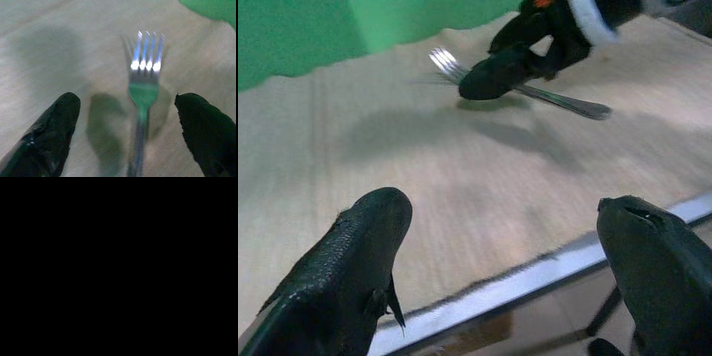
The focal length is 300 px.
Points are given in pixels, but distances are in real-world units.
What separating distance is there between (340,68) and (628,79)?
0.319 m

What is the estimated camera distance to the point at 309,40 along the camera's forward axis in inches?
13.59

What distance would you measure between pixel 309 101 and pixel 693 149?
1.198 ft

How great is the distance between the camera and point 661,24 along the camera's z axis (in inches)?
13.81

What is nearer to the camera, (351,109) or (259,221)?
(259,221)

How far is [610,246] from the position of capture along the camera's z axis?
92mm

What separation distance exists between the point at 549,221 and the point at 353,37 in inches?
12.51

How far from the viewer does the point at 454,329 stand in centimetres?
17.0

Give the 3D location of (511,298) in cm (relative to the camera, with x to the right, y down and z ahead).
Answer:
(2.0, 7.1, 17.8)

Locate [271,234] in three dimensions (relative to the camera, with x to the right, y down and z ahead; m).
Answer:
(-0.151, 0.041, 0.221)

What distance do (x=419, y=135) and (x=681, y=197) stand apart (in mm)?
210

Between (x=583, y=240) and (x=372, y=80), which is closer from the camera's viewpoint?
(x=583, y=240)

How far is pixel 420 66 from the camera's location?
0.345 metres

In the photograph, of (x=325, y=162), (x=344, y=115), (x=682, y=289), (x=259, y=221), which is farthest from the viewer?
(x=344, y=115)

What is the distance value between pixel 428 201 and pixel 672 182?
17.7cm

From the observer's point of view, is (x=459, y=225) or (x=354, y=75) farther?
(x=354, y=75)

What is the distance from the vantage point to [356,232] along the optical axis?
70 millimetres

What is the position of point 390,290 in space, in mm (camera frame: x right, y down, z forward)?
(-25, 33, 88)

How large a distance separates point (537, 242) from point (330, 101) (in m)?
0.261

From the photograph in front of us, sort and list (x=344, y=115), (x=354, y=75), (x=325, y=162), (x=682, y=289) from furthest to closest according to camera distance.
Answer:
1. (x=354, y=75)
2. (x=344, y=115)
3. (x=325, y=162)
4. (x=682, y=289)

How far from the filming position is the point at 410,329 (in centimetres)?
17.2

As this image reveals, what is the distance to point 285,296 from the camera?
0.179 ft

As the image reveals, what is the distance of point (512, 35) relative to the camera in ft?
0.788
